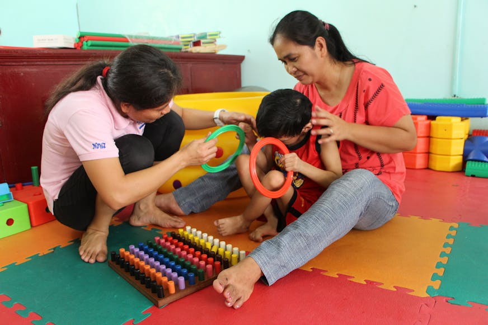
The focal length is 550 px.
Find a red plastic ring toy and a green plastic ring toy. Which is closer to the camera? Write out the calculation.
Red plastic ring toy: at (255, 174), depth ≈ 191.4 cm
Green plastic ring toy: at (233, 156), depth ≈ 216.6 cm
Comparison: 191.4 < 216.6
Closer to the camera: red plastic ring toy
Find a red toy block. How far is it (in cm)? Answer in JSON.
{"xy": [33, 203], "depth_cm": 232.7}
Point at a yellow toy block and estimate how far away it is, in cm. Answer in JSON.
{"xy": [446, 146], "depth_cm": 288.9}
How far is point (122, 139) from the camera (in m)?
1.953
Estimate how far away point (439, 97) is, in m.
3.166
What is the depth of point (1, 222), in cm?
222.8
